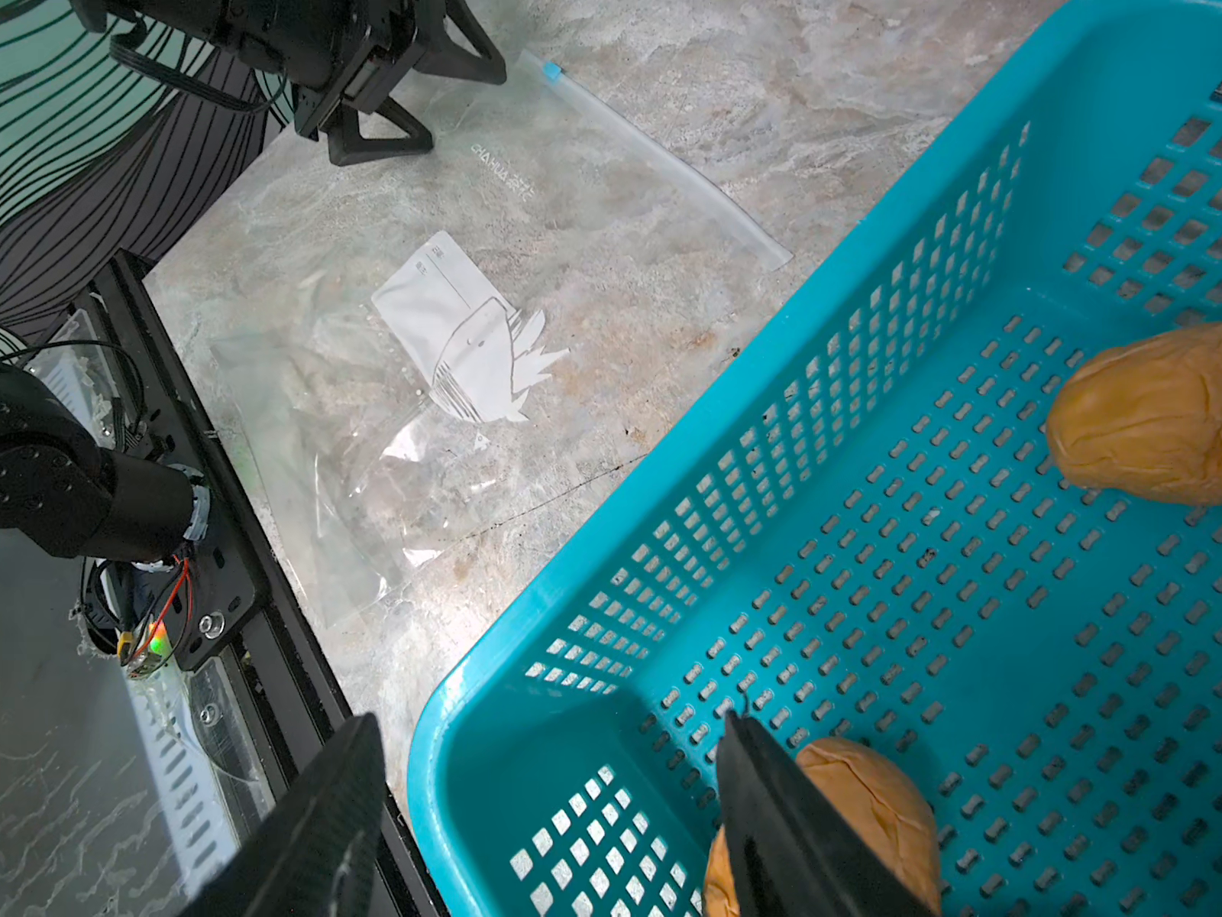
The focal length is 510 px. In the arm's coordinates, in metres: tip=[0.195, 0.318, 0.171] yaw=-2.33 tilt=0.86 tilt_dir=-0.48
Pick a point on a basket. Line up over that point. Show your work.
Basket: pixel (848, 565)
Spot straight below the gripper: (663, 695)
Offset right in the image ≈ 0.087 m
Offset up in the image ≈ 0.054 m
Image right, in the arm's axes = (cos(yaw), sin(yaw)) = (cos(-2.33), sin(-2.33)) = (-0.688, -0.725)
Image up, in the arm's axes = (-sin(yaw), cos(yaw)) = (0.725, -0.688)
Move = offset right * image right + offset up * image up = 0.087 * (-0.688, -0.725) + 0.054 * (0.725, -0.688) = (-0.021, -0.100) m
Goal = tip + move = (0.195, 0.318) + (-0.021, -0.100) = (0.174, 0.218) m
Distance to move = sqrt((-0.021)^2 + (-0.100)^2) = 0.102 m
Already lined up (within 0.02 m)? 0.102 >= 0.02, so no
